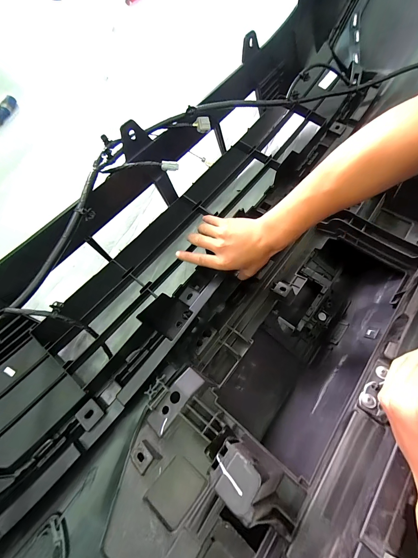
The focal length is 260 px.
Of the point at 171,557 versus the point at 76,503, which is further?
the point at 76,503

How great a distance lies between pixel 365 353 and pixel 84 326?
1.446 ft

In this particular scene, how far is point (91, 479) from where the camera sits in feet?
1.22

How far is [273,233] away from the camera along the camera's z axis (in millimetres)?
371

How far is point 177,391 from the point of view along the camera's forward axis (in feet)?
1.26

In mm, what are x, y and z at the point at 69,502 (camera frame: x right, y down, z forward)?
(-176, 282, 358)

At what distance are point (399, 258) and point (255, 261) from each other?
270mm

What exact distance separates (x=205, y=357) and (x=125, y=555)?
23.7cm

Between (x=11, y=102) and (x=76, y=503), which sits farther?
(x=11, y=102)

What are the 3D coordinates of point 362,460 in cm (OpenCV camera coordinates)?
(15.8, 18.4, 27.5)

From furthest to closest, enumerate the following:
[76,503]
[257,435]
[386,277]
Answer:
[386,277] → [257,435] → [76,503]

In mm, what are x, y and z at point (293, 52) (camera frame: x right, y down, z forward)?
(236, -630, 663)

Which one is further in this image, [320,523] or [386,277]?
[386,277]

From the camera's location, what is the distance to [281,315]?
505 millimetres

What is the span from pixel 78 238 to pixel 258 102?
43.9 cm

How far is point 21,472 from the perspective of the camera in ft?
1.18

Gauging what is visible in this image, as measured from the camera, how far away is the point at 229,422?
0.37 m

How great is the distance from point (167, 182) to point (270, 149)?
0.36 meters

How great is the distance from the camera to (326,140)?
56.0cm

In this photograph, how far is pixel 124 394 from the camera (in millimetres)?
386

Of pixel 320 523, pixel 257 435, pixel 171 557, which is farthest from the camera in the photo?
pixel 257 435

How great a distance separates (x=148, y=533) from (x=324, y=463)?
8.70 inches

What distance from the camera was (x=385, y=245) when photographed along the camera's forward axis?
1.485 feet
